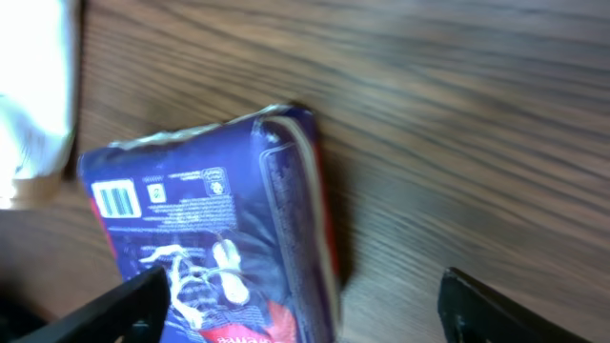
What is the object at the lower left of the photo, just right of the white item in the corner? a purple-blue packet
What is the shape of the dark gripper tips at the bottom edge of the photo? rounded
From this vantage point, how far off is the surface at [164, 297]? Roughly is fine. approx. 93 millimeters
camera to the surface at [293, 106] distance pls
Roughly is fine. approx. 161 millimeters
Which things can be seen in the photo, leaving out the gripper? a packet, a white object, a wooden surface
Give me the range from the camera to the point at [34, 95]. Roughly is fine. approx. 198 millimeters
